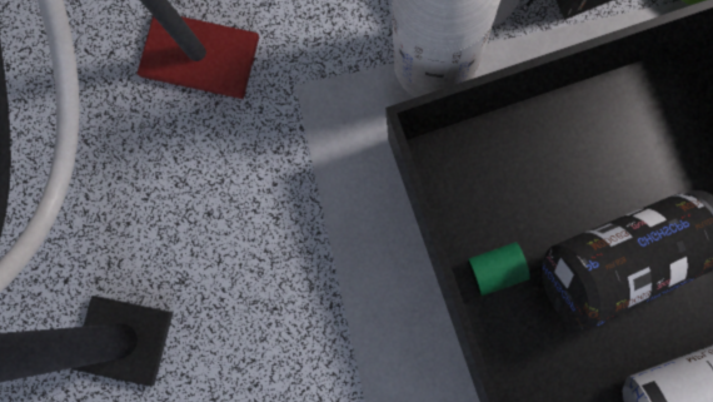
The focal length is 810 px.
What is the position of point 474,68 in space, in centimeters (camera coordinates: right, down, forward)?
(9.7, -10.9, 65.8)

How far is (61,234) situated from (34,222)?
0.773 ft

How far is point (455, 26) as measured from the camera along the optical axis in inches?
20.86

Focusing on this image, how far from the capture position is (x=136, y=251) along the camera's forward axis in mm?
721

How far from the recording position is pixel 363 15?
0.736m

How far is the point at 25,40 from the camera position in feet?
2.460

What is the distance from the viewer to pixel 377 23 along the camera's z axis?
2.411 ft

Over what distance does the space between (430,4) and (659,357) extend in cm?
37.4

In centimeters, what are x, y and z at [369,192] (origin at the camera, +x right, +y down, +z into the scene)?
(1.2, -0.8, 71.5)

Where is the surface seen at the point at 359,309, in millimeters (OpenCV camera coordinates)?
(3, 93, 703)

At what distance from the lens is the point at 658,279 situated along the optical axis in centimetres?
60.5

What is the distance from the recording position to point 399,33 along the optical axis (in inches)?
23.22

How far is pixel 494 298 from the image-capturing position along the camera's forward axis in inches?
27.35

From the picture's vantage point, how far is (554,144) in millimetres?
708
